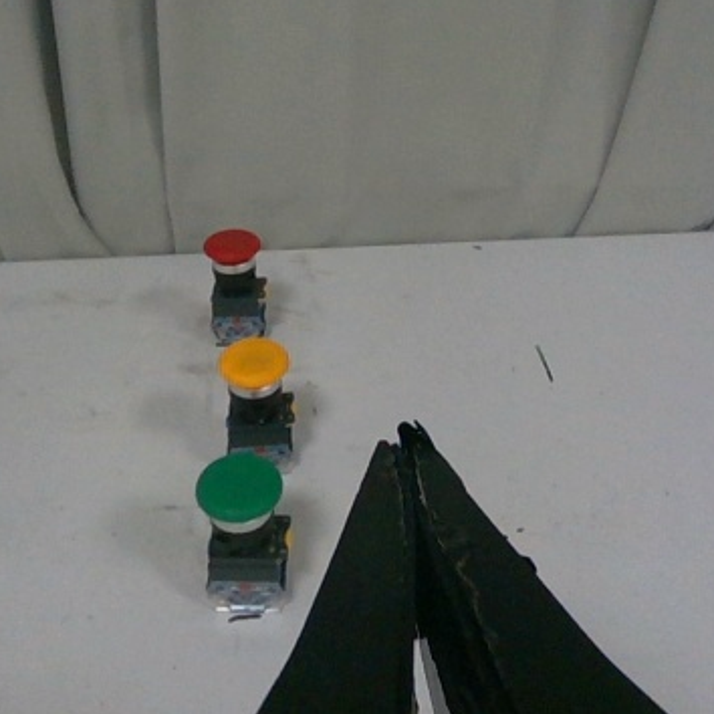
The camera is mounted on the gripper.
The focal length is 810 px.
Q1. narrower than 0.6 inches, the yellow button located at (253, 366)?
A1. no

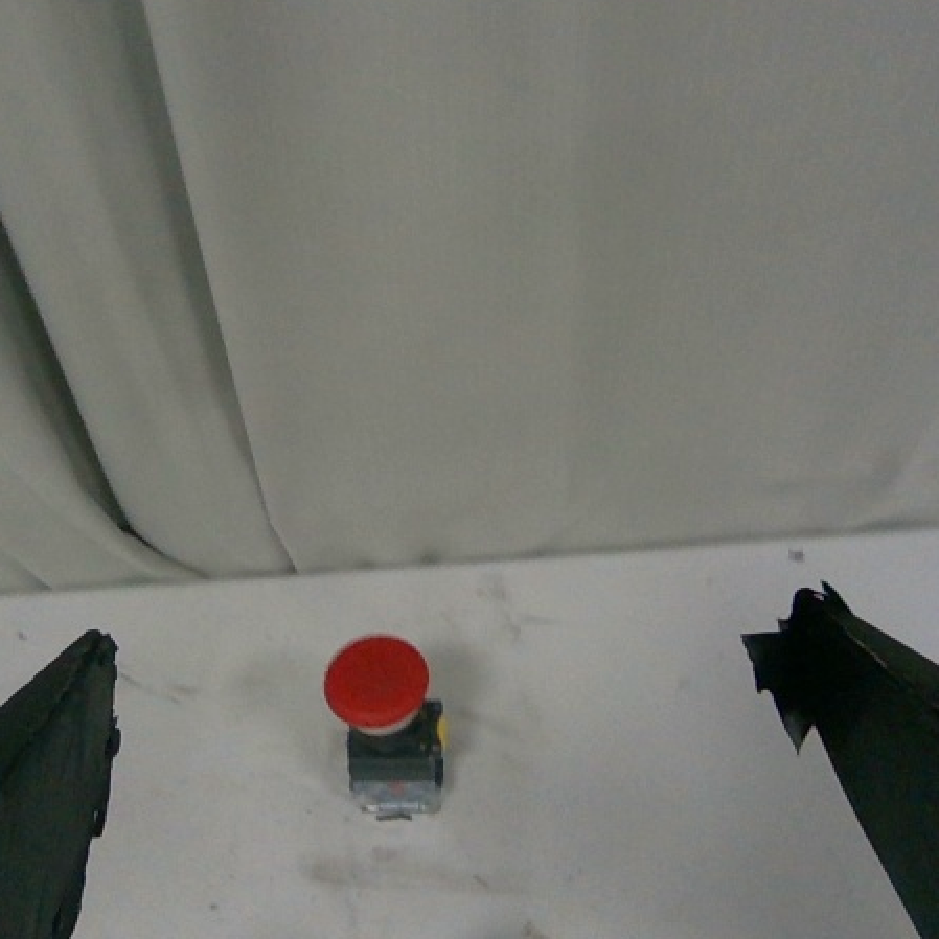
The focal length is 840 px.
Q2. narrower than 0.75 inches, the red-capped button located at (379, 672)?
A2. no

